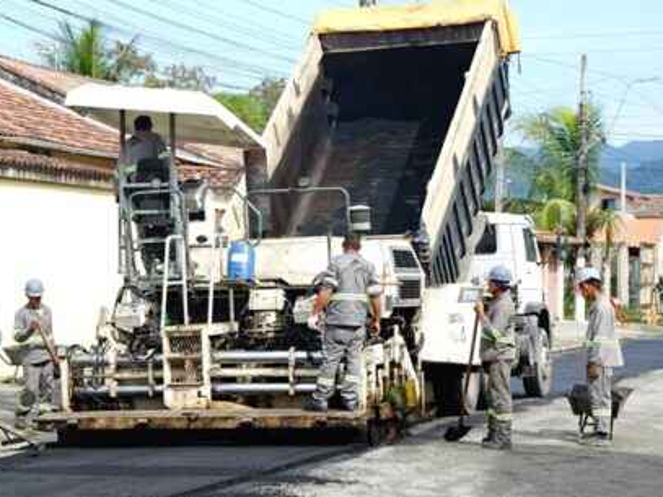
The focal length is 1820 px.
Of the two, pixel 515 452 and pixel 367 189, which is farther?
pixel 367 189

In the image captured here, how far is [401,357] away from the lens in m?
15.9

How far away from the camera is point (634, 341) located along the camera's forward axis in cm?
3857

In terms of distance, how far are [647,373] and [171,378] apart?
12065 mm

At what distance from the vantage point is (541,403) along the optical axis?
20.2 metres

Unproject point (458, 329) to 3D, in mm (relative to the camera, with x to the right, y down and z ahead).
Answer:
(1199, 770, 17250)

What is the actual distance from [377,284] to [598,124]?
114 ft

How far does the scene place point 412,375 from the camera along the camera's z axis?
53.2 feet

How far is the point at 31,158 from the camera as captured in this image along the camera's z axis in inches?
902

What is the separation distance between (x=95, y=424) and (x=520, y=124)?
37.9m

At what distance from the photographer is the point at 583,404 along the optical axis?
15615 millimetres

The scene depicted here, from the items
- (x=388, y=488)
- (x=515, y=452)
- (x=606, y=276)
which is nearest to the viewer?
(x=388, y=488)

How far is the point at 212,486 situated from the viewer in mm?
12023

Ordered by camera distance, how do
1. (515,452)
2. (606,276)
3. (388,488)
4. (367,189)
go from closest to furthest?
1. (388,488)
2. (515,452)
3. (367,189)
4. (606,276)

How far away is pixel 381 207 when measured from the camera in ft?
58.3

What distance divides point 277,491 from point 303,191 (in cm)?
576

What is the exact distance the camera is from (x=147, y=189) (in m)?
15.4

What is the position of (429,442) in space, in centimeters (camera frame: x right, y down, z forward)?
(83, 165, 1550)

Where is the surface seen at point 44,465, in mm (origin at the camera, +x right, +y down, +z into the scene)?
(-2164, 1637, 13638)

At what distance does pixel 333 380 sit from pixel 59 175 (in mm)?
9960

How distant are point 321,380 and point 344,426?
0.42 meters

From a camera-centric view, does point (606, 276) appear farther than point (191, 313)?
Yes
